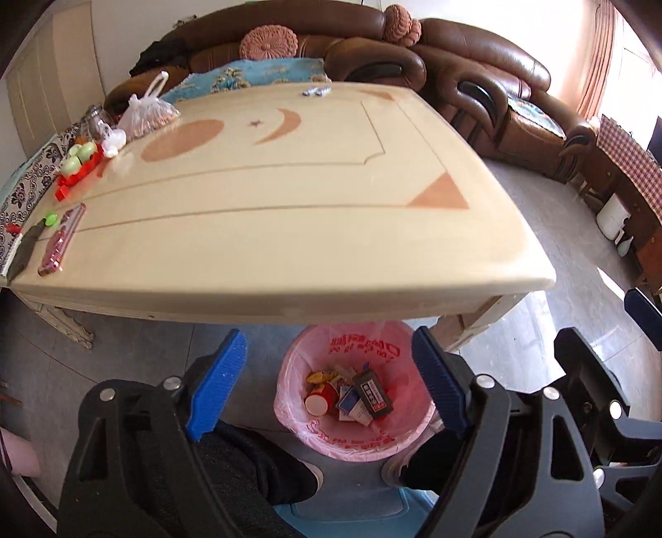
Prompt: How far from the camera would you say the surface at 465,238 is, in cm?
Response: 28.4

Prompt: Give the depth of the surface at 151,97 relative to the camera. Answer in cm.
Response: 45.6

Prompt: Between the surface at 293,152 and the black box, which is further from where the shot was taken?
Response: black box

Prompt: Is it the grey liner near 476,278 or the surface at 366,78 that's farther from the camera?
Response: Not visible.

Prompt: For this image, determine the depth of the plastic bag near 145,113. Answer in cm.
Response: 46.7

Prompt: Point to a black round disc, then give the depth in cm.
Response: Not in the image.

